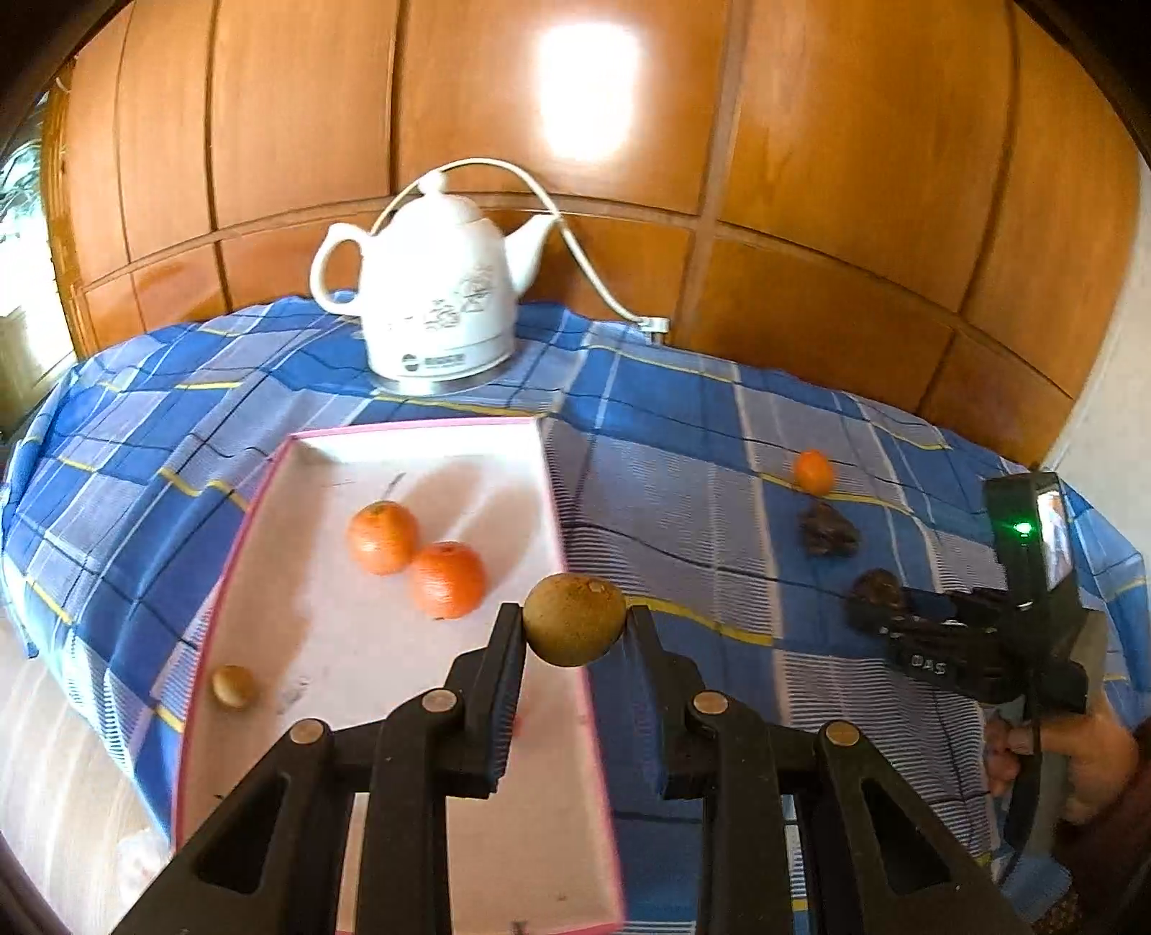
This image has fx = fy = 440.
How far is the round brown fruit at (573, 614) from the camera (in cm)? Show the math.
True size ≈ 2.5 cm
Opposite edges: (565, 667), (580, 574)
Size in the image = √((580 - 565)² + (667 - 574)²) = 94 px
Depth = focal length · true size / size in the image = 440 · 2.5 / 94 = 11.7 cm
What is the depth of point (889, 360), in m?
0.462
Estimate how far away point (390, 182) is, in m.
0.419
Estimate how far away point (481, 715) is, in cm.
7.3
